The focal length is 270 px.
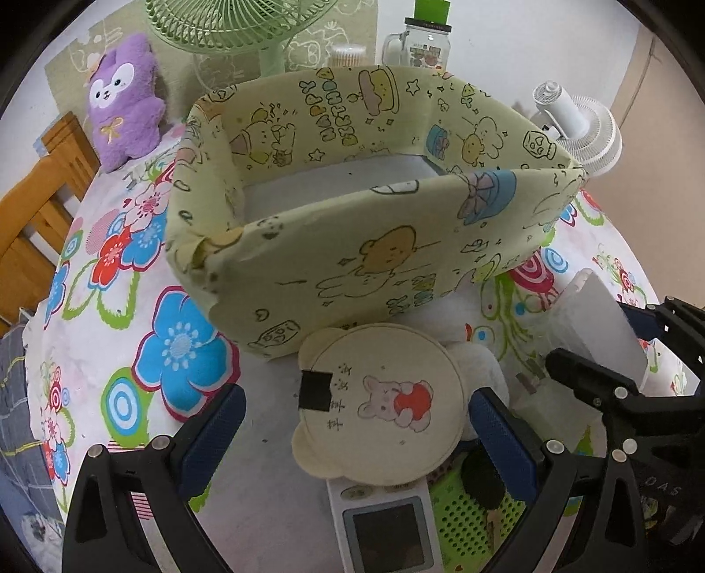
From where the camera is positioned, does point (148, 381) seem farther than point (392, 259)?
Yes

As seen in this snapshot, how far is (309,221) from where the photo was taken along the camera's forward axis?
0.06 m

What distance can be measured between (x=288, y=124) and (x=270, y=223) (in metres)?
0.15

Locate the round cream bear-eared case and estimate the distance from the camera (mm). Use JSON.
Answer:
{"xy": [378, 405], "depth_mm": 108}

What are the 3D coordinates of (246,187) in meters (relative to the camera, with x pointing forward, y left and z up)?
(0.191, 0.088, 0.097)

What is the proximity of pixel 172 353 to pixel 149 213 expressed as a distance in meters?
0.16

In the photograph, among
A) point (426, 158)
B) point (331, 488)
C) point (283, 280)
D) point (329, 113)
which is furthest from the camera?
point (426, 158)

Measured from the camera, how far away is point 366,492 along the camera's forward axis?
0.10 metres

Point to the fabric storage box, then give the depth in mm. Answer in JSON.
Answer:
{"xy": [375, 251], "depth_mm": 81}

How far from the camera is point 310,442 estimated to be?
100mm

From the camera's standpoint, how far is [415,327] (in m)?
0.16

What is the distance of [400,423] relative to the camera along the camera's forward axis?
0.10 m

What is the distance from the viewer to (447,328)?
0.16 m

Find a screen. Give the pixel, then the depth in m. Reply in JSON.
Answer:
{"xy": [383, 528], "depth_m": 0.090}

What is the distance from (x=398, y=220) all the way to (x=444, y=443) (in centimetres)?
8.9

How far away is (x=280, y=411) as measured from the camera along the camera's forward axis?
135 mm

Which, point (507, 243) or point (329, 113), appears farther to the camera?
point (329, 113)

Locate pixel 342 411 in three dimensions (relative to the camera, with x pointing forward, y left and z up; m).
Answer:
(0.107, 0.006, -0.043)

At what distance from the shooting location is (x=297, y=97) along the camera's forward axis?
142 mm

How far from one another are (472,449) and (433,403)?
4.5 centimetres
